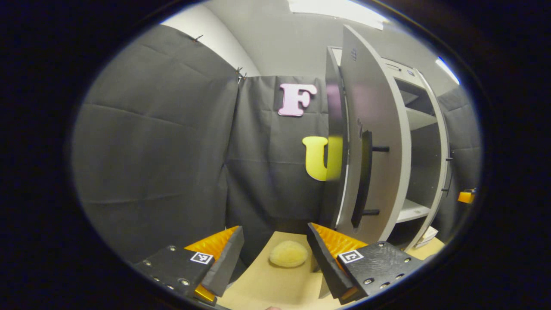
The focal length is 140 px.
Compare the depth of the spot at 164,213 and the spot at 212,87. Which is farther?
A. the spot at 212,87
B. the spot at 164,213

A. the spot at 212,87

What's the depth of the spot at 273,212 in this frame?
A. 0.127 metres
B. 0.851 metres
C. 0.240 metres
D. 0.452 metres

B. 0.851 metres

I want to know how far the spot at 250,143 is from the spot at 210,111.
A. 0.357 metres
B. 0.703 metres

A. 0.357 metres

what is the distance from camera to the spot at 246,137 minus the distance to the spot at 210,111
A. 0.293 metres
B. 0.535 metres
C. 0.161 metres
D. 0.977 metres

C. 0.161 metres

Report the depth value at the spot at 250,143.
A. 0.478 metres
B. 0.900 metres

B. 0.900 metres

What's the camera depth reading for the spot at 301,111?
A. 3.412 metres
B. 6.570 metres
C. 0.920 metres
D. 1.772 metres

C. 0.920 metres

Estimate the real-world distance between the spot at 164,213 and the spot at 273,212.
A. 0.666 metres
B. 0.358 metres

A. 0.666 metres

